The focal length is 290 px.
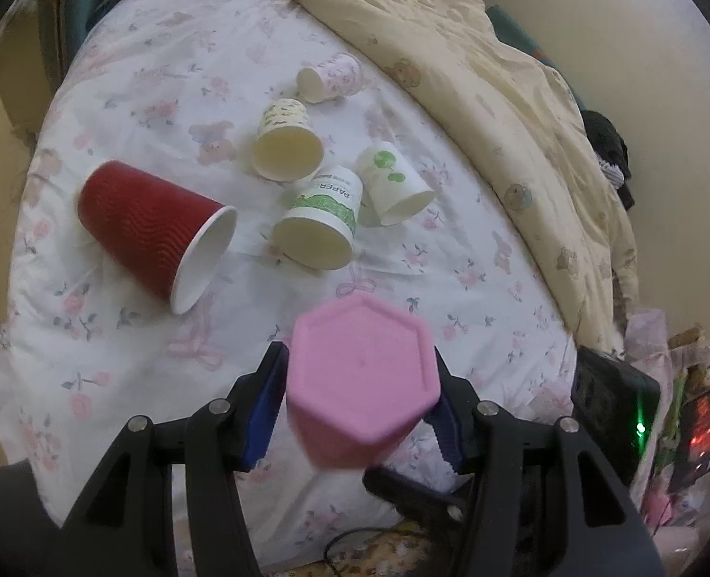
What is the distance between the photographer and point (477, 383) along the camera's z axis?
330mm

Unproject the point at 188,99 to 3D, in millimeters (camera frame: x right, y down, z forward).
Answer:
(-188, -211, 237)

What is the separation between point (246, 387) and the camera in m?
0.086

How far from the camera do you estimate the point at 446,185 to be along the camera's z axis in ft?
1.294

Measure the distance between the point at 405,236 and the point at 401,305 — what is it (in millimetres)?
88

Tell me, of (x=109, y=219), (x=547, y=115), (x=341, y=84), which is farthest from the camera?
(x=547, y=115)

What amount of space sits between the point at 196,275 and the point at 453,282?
0.972 feet

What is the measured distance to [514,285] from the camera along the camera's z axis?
41.4 centimetres

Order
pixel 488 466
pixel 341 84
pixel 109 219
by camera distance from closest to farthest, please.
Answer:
pixel 488 466
pixel 109 219
pixel 341 84

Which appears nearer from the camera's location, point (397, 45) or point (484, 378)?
point (484, 378)

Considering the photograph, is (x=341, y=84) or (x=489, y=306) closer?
(x=341, y=84)

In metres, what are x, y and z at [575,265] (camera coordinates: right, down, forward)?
(0.408, -0.037, 0.427)

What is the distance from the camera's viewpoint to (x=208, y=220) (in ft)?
0.508

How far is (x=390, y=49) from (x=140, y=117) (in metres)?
0.404

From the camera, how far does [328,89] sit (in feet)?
0.998

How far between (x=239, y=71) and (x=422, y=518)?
46.2 centimetres

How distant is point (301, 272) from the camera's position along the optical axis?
0.883 feet

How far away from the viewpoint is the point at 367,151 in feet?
0.990

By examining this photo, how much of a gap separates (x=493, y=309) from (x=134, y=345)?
41.9 centimetres

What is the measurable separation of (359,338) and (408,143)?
1.238 ft

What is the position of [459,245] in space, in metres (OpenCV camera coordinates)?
(0.143, -0.058, 0.381)

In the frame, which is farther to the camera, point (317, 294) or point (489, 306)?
point (489, 306)

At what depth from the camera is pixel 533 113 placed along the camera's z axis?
0.510 metres
